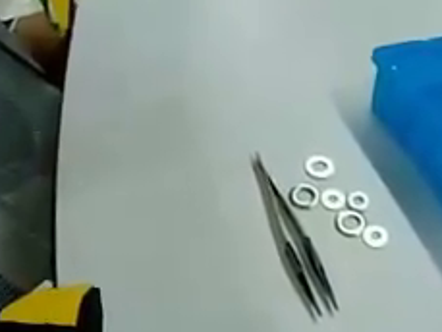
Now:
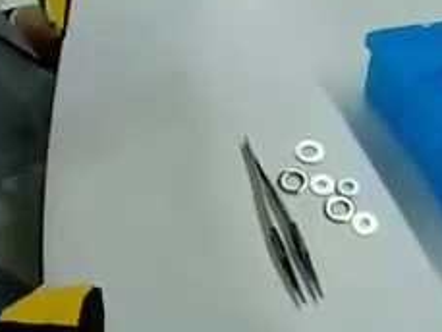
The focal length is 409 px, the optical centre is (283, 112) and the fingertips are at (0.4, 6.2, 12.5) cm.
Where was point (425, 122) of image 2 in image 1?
[432, 136]
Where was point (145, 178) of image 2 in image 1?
[156, 194]
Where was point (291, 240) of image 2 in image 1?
[306, 255]
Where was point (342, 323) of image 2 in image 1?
out of view
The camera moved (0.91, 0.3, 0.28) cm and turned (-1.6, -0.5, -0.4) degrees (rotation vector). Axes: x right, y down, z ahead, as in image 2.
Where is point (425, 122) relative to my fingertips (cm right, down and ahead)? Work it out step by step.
Same point in image 1: (432, 136)
Lens distortion: too large to triangulate
Estimated depth ≈ 24.9 cm
Right of the camera ≈ 9.0 cm
Down from the camera ≈ 0.7 cm
Offset = (right, down, depth) - fingertips = (9.0, 0.7, 24.9) - (0.4, 6.2, 12.5) = (8.6, -5.5, 12.4) cm
Between the fingers? no
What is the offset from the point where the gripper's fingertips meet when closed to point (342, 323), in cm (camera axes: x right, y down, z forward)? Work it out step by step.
Same point in image 1: out of view, so can't triangulate
Estimated depth ≈ 18.9 cm
Right of the camera ≈ 3.1 cm
Down from the camera ≈ 10.9 cm
Offset = (right, down, depth) - fingertips = (3.1, 10.9, 18.9) - (0.4, 6.2, 12.5) = (2.7, 4.7, 6.4) cm
Between the fingers? no
